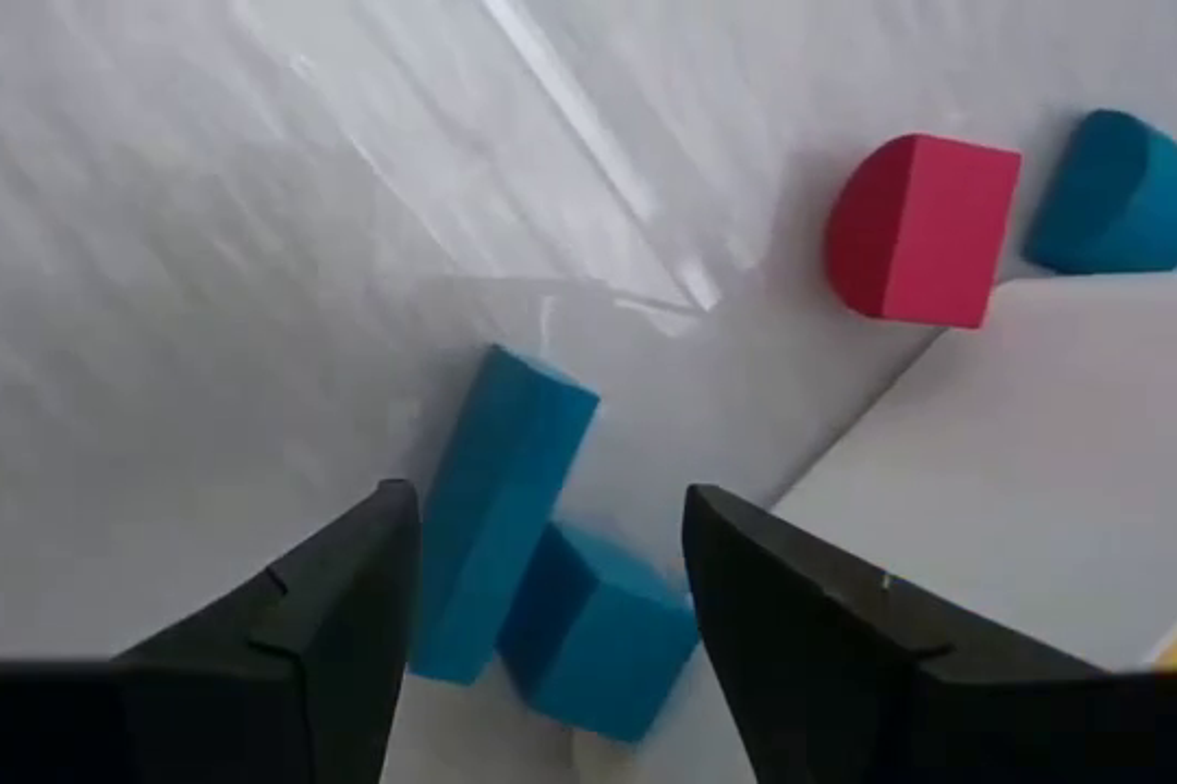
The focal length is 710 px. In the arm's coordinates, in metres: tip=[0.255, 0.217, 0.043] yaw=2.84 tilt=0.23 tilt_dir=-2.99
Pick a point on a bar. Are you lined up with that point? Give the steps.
Bar: at (498, 512)
Going straight down, the gripper lands at: (517, 460)
Error right in the image ≈ -0.003 m
Error up in the image ≈ -0.009 m
Image right, in the arm's axes = (cos(yaw), sin(yaw)) = (cos(2.84), sin(2.84)) = (-0.955, 0.297)
Image up, in the arm's axes = (-sin(yaw), cos(yaw)) = (-0.297, -0.955)
Move = error right × image right + error up × image up = -0.003 × (-0.955, 0.297) + (-0.009) × (-0.297, -0.955) = (0.006, 0.008) m
Target = tip + move = (0.255, 0.217) + (0.006, 0.008) = (0.261, 0.225) m
Distance to move = √(0.006² + 0.008²) = 0.010 m
Lined up (within 0.02 m)? 0.010 < 0.02, so yes
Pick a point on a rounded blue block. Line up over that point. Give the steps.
Rounded blue block: at (1114, 186)
Going straight down, the gripper lands at: (517, 460)
Error right in the image ≈ 0.150 m
Error up in the image ≈ 0.052 m
Image right, in the arm's axes = (cos(yaw), sin(yaw)) = (cos(2.84), sin(2.84)) = (-0.955, 0.297)
Image up, in the arm's axes = (-sin(yaw), cos(yaw)) = (-0.297, -0.955)
Move = error right × image right + error up × image up = 0.150 × (-0.955, 0.297) + 0.052 × (-0.297, -0.955) = (-0.159, -0.005) m
Target = tip + move = (0.255, 0.217) + (-0.159, -0.005) = (0.096, 0.212) m
Distance to move = √((-0.159)² + (-0.005)²) = 0.159 m
Lined up before the move (within 0.02 m)? 0.159 ≥ 0.02, so no
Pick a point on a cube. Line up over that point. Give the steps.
Cube: at (607, 632)
Going straight down, the gripper lands at: (517, 460)
Error right in the image ≈ 0.019 m
Error up in the image ≈ -0.036 m
Image right, in the arm's axes = (cos(yaw), sin(yaw)) = (cos(2.84), sin(2.84)) = (-0.955, 0.297)
Image up, in the arm's axes = (-sin(yaw), cos(yaw)) = (-0.297, -0.955)
Move = error right × image right + error up × image up = 0.019 × (-0.955, 0.297) + (-0.036) × (-0.297, -0.955) = (-0.007, 0.040) m
Target = tip + move = (0.255, 0.217) + (-0.007, 0.040) = (0.248, 0.257) m
Distance to move = √((-0.007)² + 0.040²) = 0.041 m
Lined up before the move (within 0.02 m)? 0.041 ≥ 0.02, so no
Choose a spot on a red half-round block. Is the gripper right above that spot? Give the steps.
Red half-round block: at (918, 229)
Going straight down, the gripper lands at: (517, 460)
Error right in the image ≈ 0.088 m
Error up in the image ≈ 0.042 m
Image right, in the arm's axes = (cos(yaw), sin(yaw)) = (cos(2.84), sin(2.84)) = (-0.955, 0.297)
Image up, in the arm's axes = (-sin(yaw), cos(yaw)) = (-0.297, -0.955)
Move = error right × image right + error up × image up = 0.088 × (-0.955, 0.297) + 0.042 × (-0.297, -0.955) = (-0.097, -0.014) m
Target = tip + move = (0.255, 0.217) + (-0.097, -0.014) = (0.158, 0.203) m
Distance to move = √((-0.097)² + (-0.014)²) = 0.098 m
Lined up (within 0.02 m)? 0.098 ≥ 0.02, so no
